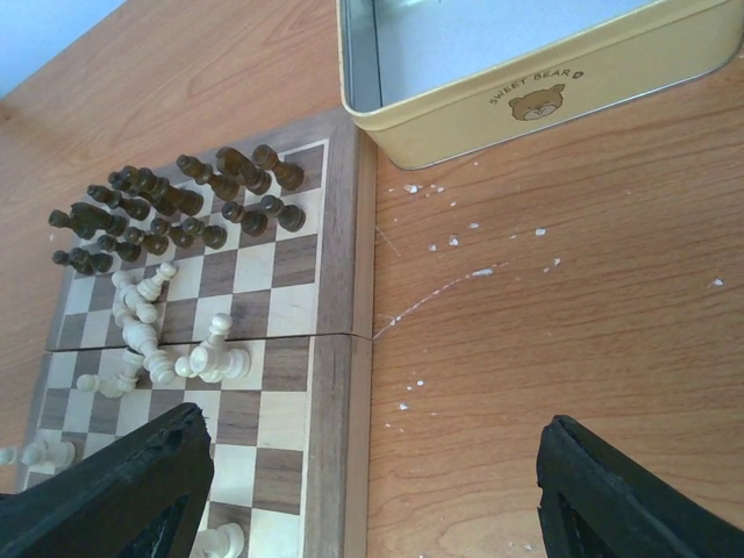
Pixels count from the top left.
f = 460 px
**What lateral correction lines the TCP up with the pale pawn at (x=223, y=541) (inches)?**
2.9 inches left

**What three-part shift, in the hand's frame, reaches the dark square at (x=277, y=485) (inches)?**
2.0 inches left; 5.0 inches down; 3.3 inches forward

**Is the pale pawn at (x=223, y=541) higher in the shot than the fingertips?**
No

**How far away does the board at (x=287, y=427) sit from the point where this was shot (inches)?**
9.3 inches

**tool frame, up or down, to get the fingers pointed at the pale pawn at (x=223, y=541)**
Down

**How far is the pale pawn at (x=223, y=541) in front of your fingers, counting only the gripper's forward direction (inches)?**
2.5 inches

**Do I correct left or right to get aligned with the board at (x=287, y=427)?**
Left

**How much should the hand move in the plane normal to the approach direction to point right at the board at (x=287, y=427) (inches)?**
1.8 inches left; 4.2 inches down

